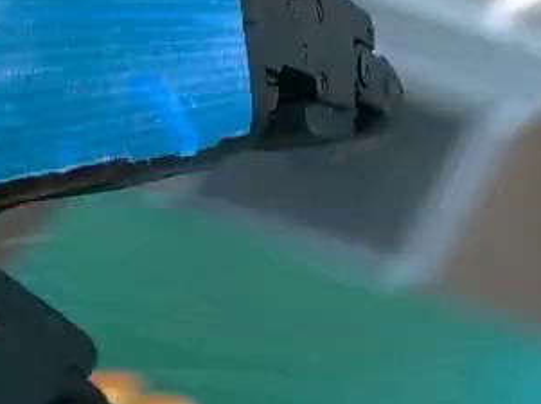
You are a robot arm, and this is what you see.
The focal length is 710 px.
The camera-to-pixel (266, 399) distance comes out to 15.2 inches.
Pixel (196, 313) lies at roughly 16.8 inches from the camera.
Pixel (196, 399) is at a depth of 14.5 inches.
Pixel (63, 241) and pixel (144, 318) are 3.1 inches apart.
